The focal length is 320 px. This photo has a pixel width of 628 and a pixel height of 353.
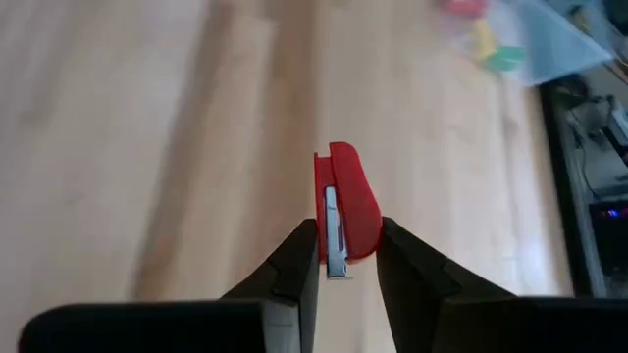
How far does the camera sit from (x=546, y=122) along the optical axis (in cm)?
40.2

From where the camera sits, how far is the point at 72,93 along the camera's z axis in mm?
147

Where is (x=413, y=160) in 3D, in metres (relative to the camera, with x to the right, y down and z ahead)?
(0.077, -0.014, 0.260)

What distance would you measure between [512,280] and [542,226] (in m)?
0.091

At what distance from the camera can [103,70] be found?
0.514 ft

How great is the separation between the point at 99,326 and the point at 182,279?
0.128m

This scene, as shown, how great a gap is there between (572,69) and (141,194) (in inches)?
18.03

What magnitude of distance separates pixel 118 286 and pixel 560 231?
16.63 inches

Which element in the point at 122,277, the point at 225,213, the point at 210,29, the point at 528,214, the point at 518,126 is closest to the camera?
the point at 122,277

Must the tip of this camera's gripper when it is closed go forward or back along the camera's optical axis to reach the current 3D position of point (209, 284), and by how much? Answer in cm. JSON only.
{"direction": "forward", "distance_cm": 4.9}

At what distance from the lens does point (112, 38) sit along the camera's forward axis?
0.163 metres

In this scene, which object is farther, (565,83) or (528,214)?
(565,83)

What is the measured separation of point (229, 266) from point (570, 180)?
15.63 inches

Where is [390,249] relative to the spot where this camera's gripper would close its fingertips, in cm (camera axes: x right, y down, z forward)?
(0.8, 0.1, -2.5)

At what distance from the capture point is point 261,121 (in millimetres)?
196

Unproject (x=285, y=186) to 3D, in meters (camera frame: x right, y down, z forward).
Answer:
(-0.021, 0.006, 0.193)

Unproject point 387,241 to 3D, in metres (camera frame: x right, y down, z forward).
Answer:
(0.019, 0.018, 0.088)

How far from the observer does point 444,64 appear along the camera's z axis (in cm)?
32.1

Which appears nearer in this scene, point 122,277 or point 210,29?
point 122,277

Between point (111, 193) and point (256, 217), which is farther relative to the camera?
point (256, 217)

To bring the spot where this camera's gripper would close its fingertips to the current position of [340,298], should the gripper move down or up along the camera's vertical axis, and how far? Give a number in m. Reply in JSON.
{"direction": "down", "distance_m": 0.056}

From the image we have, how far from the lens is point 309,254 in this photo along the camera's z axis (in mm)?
78

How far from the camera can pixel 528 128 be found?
0.379 meters

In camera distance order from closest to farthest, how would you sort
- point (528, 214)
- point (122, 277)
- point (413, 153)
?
1. point (122, 277)
2. point (413, 153)
3. point (528, 214)

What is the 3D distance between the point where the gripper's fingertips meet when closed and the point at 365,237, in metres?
0.017

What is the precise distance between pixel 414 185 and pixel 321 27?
143 millimetres

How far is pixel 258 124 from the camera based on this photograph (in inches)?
7.67
